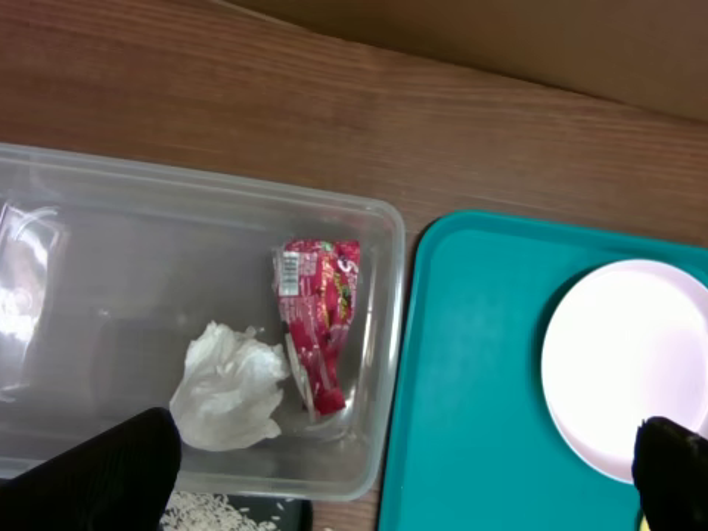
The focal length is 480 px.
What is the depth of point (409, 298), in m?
0.404
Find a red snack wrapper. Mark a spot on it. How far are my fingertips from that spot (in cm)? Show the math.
Where the fingertips would meet: at (404, 435), depth ≈ 9.5 cm
Red snack wrapper: at (316, 264), depth ≈ 37.4 cm
Forward = object depth − fingertip depth = 37.4 − 9.5 = 27.9 cm
Right of the fingertips ≈ -7.1 cm
Down from the fingertips ≈ -3.5 cm
Total distance = √(forward² + right² + down²) = √(27.9² + (-7.1)² + (-3.5)²) = 29.0 cm
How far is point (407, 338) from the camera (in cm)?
39.9
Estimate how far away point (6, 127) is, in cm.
38.9
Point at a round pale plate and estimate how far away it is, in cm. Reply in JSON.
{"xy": [640, 351], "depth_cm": 42.7}
